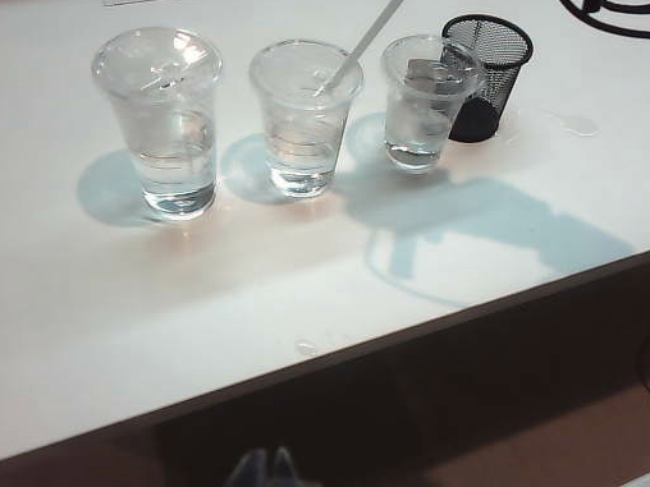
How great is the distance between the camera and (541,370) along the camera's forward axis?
1.308 meters

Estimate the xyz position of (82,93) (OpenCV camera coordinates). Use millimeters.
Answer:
(-264, -163, 636)

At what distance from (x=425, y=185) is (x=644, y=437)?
3.196 ft

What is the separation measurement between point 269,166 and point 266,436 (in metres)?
0.766

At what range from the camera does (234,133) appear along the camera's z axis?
616 millimetres

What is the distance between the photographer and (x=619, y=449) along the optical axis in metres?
1.206

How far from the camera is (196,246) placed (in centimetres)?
52.0

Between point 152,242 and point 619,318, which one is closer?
point 152,242

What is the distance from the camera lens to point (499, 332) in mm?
1359

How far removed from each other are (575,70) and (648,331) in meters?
0.910

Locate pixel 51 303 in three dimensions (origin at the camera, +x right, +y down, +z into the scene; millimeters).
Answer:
(-221, 49, 472)

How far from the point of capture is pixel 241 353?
457 mm

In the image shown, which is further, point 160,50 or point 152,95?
point 160,50

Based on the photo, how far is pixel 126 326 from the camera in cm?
46.5

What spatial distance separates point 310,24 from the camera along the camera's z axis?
753 mm

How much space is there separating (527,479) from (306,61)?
3.269 feet

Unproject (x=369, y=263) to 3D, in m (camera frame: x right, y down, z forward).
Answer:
(0.040, 0.018, 0.521)

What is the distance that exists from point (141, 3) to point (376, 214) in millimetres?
447

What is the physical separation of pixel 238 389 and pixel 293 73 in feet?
0.853

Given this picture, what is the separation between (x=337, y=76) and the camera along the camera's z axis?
484mm

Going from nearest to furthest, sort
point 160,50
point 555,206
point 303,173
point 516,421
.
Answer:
point 160,50, point 303,173, point 555,206, point 516,421

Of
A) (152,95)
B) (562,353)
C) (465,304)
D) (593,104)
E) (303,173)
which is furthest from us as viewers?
(562,353)
